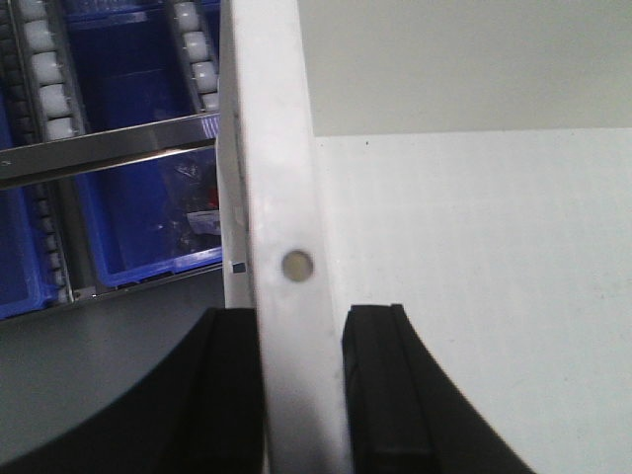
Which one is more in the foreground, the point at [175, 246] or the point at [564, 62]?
The point at [564, 62]

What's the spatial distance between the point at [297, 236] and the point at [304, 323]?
1.5 cm

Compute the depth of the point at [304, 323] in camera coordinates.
8.5 cm

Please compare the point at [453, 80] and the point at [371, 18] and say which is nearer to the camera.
The point at [371, 18]

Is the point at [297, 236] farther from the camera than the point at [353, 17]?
No

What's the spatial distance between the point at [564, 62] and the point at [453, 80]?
6.8 cm

